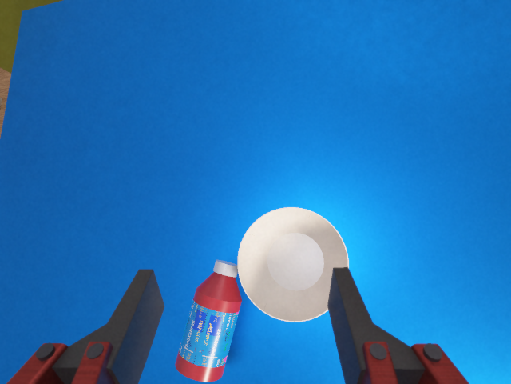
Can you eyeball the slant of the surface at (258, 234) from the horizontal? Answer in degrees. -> 66 deg
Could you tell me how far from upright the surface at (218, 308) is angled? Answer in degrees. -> 66 deg
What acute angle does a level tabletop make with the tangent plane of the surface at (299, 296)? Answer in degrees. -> 52 deg
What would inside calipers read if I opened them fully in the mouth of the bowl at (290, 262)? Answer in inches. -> 4.7 in
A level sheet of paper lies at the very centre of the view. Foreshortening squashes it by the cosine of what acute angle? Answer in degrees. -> 18 deg
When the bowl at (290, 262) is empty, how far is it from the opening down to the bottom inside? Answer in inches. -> 2.1 in
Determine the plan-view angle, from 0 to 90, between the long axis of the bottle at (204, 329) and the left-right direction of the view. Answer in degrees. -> 75 deg
